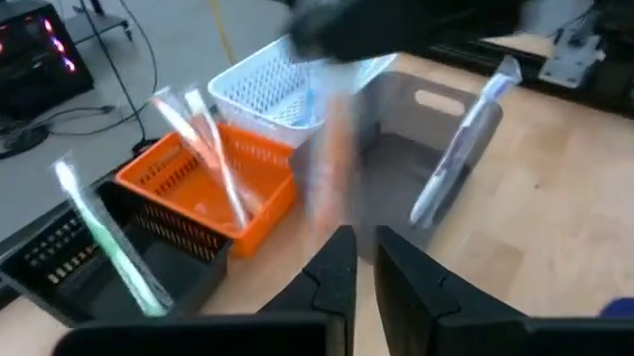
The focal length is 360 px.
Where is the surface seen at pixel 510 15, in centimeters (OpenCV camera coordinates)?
(6.4, -5.4, 11.7)

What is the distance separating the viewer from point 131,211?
35.7cm

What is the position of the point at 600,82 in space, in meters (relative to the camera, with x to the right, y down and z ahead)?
(0.376, -0.127, 0.463)

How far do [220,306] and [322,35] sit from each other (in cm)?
27.6

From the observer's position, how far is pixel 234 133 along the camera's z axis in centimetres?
38.1

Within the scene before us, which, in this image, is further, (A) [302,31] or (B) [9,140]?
(B) [9,140]

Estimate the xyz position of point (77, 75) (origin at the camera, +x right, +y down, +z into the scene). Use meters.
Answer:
(-1.385, -0.595, 2.119)

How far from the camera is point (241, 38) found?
8.374ft

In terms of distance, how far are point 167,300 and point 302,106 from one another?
29.6cm

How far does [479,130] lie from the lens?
1.117 feet

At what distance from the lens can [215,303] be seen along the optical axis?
1.024 ft

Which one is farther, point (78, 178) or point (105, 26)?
point (105, 26)

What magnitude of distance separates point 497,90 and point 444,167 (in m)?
0.093

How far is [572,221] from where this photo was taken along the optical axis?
348 mm

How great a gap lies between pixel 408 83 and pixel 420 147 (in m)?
0.078

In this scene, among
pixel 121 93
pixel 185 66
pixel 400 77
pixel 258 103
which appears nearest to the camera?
pixel 400 77

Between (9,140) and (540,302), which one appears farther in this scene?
(9,140)

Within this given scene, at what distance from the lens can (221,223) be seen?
0.366 meters

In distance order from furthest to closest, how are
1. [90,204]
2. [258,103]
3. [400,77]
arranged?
[258,103], [400,77], [90,204]

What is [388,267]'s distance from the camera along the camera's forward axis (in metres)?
0.085

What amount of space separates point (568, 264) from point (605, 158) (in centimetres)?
17.0

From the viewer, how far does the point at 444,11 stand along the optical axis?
0.355 feet

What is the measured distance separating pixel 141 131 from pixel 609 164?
1.907m
